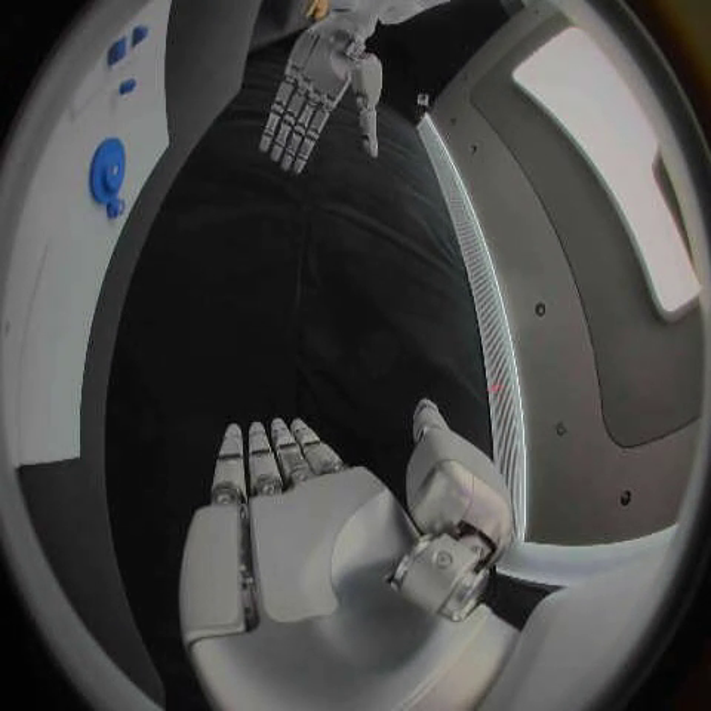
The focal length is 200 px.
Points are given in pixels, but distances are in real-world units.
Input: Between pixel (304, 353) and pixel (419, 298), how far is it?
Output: 76.0 cm
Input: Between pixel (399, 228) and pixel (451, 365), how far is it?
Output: 76.9 cm
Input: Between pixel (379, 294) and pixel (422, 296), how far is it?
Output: 34.5 cm
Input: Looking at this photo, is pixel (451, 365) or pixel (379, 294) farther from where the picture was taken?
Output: pixel (451, 365)
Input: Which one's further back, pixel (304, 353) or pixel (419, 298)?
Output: pixel (419, 298)
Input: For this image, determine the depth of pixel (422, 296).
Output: 112.9 cm
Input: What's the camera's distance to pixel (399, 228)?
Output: 116.8 cm
